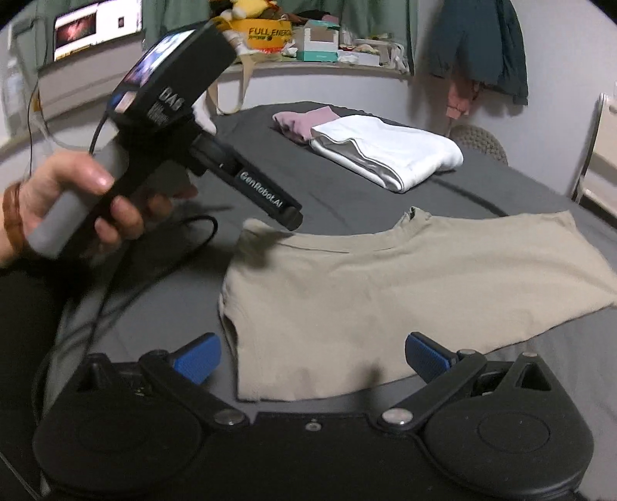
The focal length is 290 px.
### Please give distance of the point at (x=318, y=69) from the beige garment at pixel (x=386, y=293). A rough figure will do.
I'd say 0.98 m.

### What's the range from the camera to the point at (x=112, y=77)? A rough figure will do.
It's about 0.42 m away.

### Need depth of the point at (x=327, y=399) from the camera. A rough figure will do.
That's 0.17 m.

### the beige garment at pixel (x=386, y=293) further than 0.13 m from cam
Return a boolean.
True

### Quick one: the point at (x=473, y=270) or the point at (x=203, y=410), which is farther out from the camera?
The point at (x=473, y=270) is deeper.

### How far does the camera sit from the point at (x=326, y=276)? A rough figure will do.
Somewhere near 0.25 m.

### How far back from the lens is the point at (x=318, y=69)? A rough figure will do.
It's about 0.87 m away.

